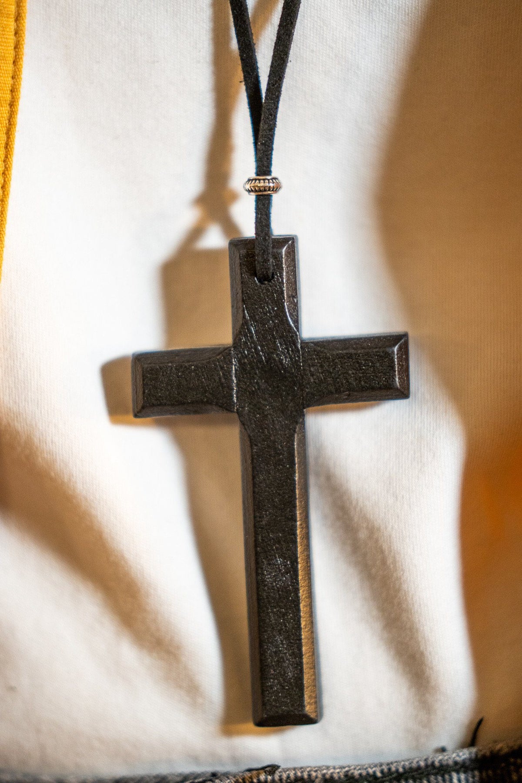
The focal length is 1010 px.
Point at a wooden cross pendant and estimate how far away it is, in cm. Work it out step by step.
Position in the image: (273, 452)
Edges: (273, 240), (285, 722)
Span in the image = √((285 - 273)² + (722 - 240)²) = 482 px
Physical span ≈ 9.4 cm
Depth = focal length × physical span / span in the image = 1010 × 9.4 / 482 = 19.7 cm
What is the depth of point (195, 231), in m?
0.205
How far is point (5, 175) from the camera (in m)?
0.197
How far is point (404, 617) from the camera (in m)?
0.206
